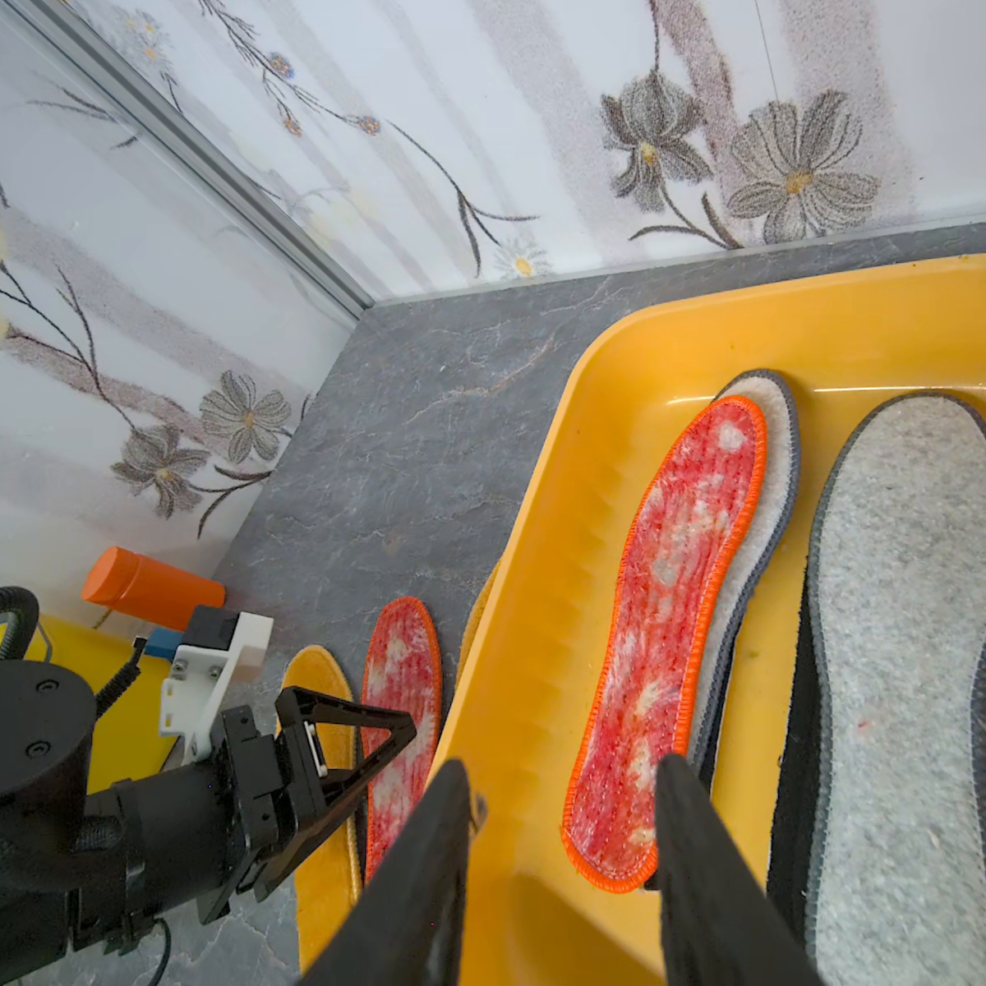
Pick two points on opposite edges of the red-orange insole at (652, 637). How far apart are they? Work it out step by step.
Actual span ≈ 5.1 cm
Edges: (611, 626), (703, 651)
Span in pixels = √((703 - 611)² + (651 - 626)²) = 95 px
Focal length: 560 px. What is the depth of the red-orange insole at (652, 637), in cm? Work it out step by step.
Distance from the camera = focal length × actual span / span in pixels = 560 × 5.1 / 95 = 30.1 cm
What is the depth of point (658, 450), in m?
0.36
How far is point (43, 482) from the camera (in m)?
0.58
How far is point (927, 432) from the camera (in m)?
0.27
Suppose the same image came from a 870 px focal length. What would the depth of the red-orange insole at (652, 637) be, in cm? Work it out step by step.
Distance from the camera = focal length × actual span / span in pixels = 870 × 5.1 / 95 = 46.7 cm
